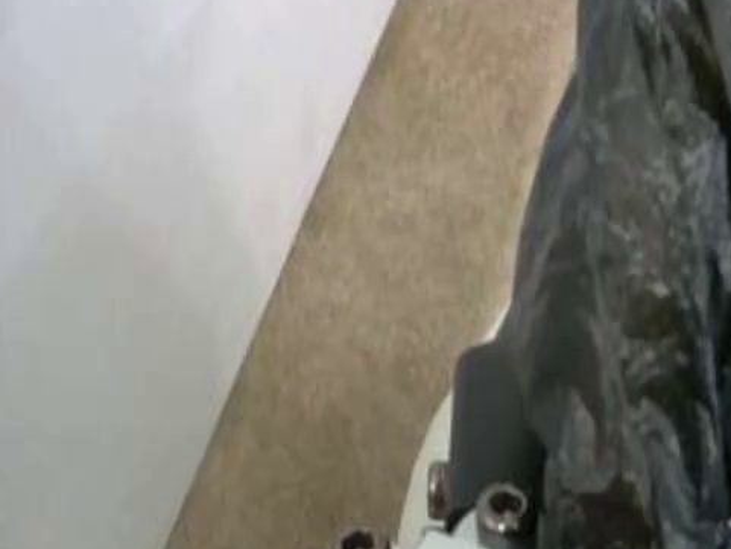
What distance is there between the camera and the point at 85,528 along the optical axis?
0.364 metres

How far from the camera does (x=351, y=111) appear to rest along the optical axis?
625mm

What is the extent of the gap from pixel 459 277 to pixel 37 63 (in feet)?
1.119

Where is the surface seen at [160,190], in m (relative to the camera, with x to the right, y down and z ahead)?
(-0.087, -0.026, 0.346)

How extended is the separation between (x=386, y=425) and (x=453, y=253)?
0.121 meters

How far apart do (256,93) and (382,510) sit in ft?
0.647

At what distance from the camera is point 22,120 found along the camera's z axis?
0.838 ft

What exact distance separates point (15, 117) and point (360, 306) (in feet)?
0.996

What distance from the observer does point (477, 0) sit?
2.301ft

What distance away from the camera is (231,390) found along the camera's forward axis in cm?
49.9

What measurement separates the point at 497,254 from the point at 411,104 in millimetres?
136

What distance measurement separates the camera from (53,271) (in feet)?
0.966

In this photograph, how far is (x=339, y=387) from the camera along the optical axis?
50.1cm

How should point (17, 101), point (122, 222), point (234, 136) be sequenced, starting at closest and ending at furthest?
point (17, 101), point (122, 222), point (234, 136)

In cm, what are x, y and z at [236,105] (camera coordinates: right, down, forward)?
(-6.3, -6.3, 39.8)

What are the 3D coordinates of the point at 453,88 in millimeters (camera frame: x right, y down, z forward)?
(78, -119, 643)

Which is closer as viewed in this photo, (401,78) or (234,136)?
(234,136)

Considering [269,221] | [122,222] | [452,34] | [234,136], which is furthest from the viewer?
[452,34]

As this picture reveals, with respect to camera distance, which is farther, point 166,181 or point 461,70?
point 461,70

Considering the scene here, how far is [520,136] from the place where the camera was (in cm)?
61.9

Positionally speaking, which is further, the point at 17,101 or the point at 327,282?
the point at 327,282

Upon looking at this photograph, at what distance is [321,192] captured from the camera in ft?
1.916

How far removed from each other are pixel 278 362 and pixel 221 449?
0.058 metres
